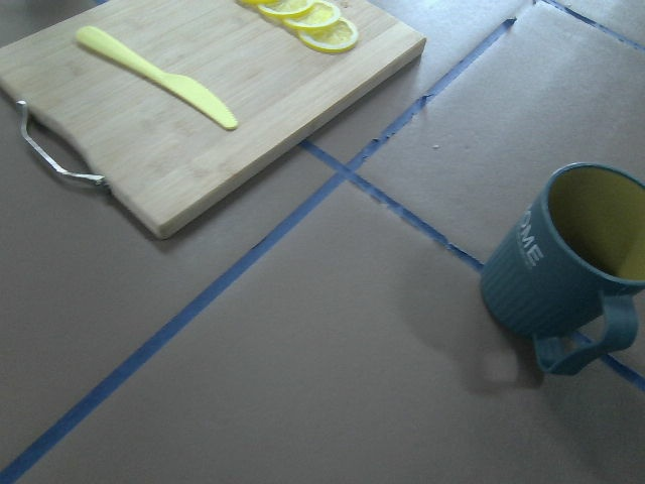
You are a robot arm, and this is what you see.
Query: The spot at <335, 340>: less than 67 centimeters from camera? Reply YES or NO.
Result: YES
Query: Any idea how far the spot at <144, 59> is from the spot at <1, 73>? In cm, please.
Result: roughly 11.3 centimeters
Query: Guess how far the spot at <234, 277> is from the lens. In cm, please.
Result: roughly 32.4 centimeters
Query: what depth is the spot at <287, 317> at
In cm, please.
Result: roughly 31.3 centimeters
